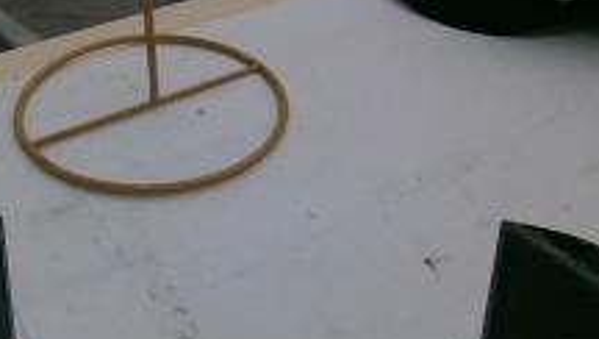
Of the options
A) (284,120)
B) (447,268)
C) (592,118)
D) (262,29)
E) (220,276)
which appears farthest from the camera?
(262,29)

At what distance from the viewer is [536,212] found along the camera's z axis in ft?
1.05

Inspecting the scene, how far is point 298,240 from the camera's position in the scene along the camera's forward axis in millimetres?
287

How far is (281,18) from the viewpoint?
45.4 centimetres

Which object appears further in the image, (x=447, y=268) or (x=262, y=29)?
(x=262, y=29)

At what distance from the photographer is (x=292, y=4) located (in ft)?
1.55

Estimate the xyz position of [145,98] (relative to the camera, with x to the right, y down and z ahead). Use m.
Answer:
(-0.094, -0.043, 0.362)

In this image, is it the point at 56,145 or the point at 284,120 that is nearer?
the point at 56,145

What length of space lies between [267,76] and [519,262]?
303mm

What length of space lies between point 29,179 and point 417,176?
0.20 m

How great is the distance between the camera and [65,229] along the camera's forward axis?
273 mm

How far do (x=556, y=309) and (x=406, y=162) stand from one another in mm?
252

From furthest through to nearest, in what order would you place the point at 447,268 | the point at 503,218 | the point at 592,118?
the point at 592,118 > the point at 503,218 > the point at 447,268

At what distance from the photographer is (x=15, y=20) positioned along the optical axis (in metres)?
1.60

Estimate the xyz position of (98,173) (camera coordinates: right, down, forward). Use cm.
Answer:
(-10.6, 0.2, 30.7)

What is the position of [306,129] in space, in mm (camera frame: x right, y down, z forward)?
(2, -23, 355)

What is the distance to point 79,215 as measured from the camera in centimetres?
28.2

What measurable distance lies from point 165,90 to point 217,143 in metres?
0.06

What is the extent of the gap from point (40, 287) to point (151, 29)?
15.9 centimetres

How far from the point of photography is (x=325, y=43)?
0.43 m

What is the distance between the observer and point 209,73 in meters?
0.39

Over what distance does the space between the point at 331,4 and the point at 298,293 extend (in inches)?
11.05

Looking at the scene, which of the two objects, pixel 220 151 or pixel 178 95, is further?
pixel 178 95
